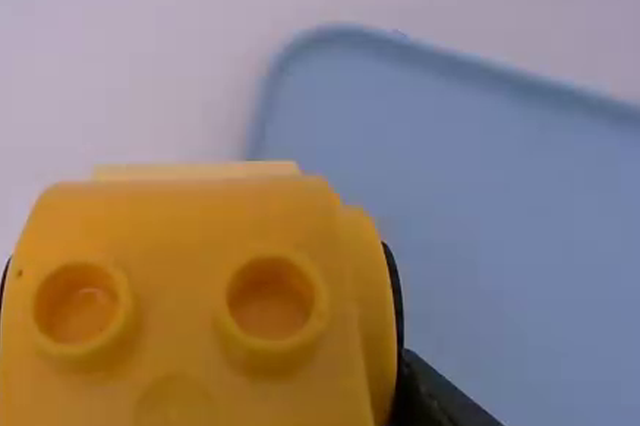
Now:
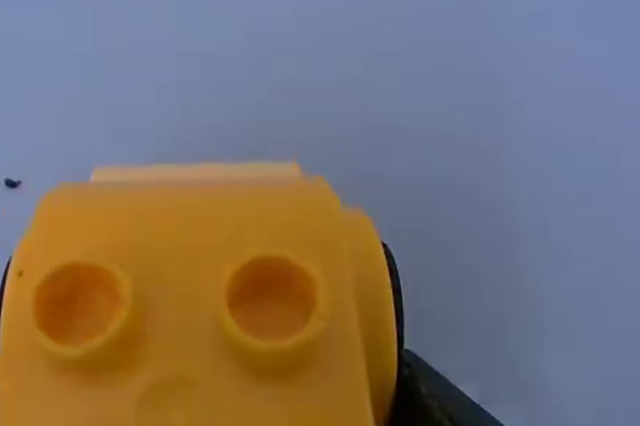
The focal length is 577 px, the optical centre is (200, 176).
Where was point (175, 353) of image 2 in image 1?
moved
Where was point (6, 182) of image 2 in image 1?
hidden
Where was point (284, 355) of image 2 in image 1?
moved
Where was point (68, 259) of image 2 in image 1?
moved
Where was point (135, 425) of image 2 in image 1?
moved
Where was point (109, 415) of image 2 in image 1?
moved
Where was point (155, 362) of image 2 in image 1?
moved
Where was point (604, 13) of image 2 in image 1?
out of view
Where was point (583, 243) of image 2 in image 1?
out of view
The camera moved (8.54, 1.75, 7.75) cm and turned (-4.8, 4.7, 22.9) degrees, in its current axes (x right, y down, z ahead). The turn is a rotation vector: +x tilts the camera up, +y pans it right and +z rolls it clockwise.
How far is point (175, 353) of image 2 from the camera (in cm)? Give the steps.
Match in image 1: it moved, so can't triangulate
Depth by eye: about 6.5 cm
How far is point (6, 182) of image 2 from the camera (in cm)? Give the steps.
Match in image 1: hidden, so can't triangulate
Depth by eye: about 12.2 cm
